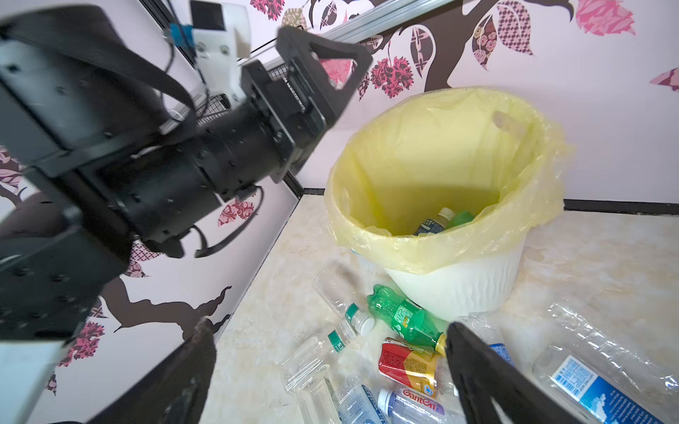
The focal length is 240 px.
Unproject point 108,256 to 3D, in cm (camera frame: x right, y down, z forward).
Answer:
(-12.8, 3.0, 13.8)

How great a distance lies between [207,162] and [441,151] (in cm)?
40.5

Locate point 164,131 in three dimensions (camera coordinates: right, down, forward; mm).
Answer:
(-106, -42, 153)

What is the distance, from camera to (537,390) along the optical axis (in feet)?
0.200

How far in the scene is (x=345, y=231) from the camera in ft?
0.995

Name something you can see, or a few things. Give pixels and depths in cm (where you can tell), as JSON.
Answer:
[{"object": "green bottle", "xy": [460, 217]}, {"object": "bin", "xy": [459, 278], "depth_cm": 30.0}]

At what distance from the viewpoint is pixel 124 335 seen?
1.865 ft

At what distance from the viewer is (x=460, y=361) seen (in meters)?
0.086

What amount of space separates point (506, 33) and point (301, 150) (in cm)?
39.3

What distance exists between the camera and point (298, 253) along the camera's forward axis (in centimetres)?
73.6

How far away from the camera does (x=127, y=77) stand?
0.131 m

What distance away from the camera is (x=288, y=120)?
0.165 m

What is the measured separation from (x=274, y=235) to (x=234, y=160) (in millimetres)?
750

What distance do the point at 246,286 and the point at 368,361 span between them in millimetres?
501

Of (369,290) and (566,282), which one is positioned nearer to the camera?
(566,282)

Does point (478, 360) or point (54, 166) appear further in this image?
point (54, 166)

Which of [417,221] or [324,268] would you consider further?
[324,268]

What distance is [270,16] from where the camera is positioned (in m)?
0.484
